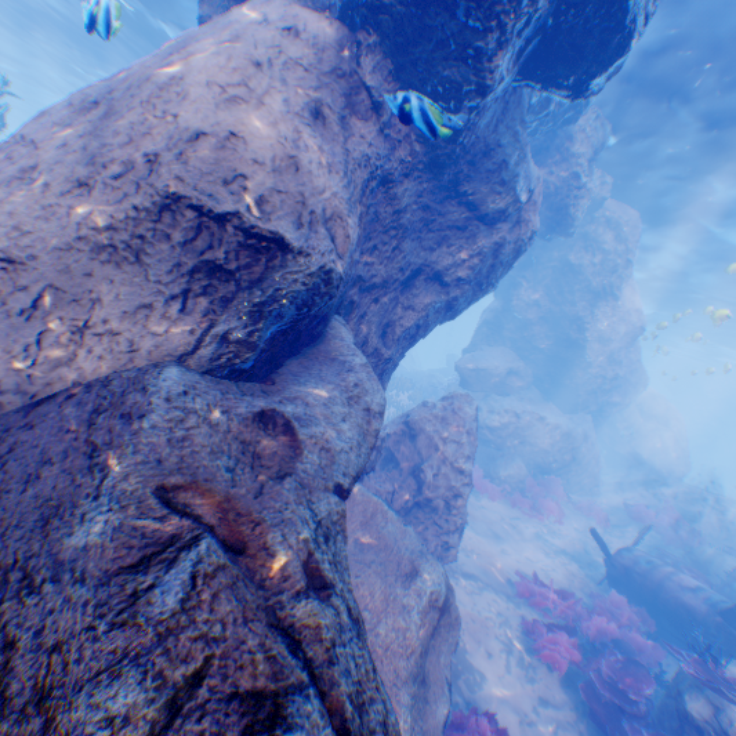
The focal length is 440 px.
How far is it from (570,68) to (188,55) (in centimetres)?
510

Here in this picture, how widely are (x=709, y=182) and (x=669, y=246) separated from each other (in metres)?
6.91

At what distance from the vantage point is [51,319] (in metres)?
3.93

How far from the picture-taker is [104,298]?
3994mm

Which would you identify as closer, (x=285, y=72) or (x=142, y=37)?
(x=285, y=72)

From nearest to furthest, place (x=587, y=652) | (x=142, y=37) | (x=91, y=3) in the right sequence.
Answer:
1. (x=91, y=3)
2. (x=587, y=652)
3. (x=142, y=37)

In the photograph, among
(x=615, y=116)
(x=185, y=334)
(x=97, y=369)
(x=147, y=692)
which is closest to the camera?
(x=147, y=692)

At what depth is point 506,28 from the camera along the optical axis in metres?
5.17

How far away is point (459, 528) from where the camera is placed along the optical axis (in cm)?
1031

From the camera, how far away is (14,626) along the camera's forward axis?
2.02 meters

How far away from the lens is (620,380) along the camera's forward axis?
21136 millimetres

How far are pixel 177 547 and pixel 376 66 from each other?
6.18m

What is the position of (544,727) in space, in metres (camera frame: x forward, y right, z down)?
(7.87, 3.17, 6.38)

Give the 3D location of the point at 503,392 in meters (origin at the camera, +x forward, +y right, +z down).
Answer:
(20.60, 6.47, 1.15)

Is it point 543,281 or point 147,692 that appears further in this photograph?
point 543,281

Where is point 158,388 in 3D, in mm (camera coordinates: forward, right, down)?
(3451, -1565, 149)

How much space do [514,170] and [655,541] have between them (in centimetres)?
1642

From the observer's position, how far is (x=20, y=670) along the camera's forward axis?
1.88 meters

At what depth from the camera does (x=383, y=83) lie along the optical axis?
5.96 metres

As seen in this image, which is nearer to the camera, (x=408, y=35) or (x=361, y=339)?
(x=408, y=35)

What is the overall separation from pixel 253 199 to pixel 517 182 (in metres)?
5.76

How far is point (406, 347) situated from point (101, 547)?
7.10 meters

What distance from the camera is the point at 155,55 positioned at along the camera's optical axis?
5.46 meters
